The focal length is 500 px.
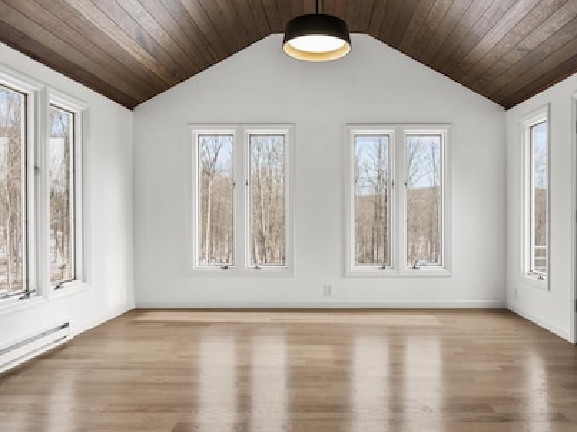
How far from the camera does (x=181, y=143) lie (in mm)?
5960

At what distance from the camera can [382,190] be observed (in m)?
5.83

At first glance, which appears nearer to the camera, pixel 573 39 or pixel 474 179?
pixel 573 39

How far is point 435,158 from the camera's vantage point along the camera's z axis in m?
5.78

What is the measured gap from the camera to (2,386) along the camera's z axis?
3447 millimetres

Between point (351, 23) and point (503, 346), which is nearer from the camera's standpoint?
point (503, 346)

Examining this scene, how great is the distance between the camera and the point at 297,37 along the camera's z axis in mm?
3472

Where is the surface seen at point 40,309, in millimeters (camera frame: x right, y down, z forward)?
(-2023, 772, 4299)

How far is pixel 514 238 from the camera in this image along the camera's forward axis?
5.41 m

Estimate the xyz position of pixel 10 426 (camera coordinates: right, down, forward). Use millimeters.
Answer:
(-1471, 1126, 2794)

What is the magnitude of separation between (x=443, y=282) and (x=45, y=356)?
405 cm

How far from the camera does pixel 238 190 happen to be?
593cm

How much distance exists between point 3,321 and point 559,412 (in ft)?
12.4

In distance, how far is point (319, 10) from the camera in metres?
5.16

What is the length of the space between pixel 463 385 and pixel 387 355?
806 millimetres

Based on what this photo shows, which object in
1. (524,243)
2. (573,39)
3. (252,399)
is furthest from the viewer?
(524,243)

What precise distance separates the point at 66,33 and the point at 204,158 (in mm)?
2321

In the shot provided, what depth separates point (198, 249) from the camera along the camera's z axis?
602 centimetres

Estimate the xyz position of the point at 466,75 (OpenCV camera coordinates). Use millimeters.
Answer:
(1929, -1528, 5315)

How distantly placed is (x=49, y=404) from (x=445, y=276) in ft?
13.7

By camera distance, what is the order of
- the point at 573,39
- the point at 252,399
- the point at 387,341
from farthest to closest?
the point at 387,341
the point at 573,39
the point at 252,399

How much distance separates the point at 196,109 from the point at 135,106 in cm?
71

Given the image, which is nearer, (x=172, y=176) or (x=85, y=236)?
(x=85, y=236)
